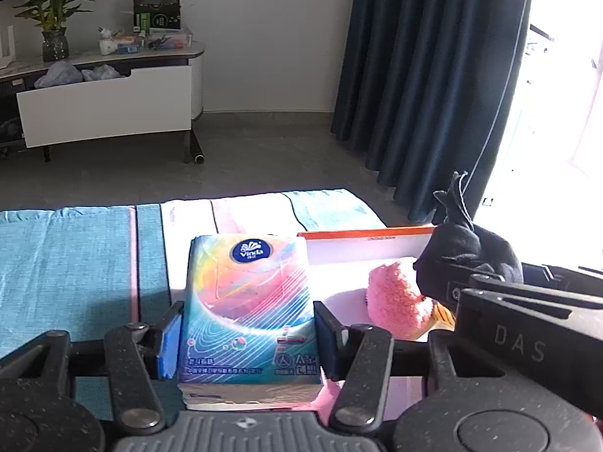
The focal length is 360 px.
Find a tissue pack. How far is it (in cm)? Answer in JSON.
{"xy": [248, 308], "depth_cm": 13.0}
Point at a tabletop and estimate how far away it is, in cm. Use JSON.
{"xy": [46, 264], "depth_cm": 39.0}
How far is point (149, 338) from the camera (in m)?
0.104
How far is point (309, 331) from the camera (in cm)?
12.3
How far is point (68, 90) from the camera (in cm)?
100.1
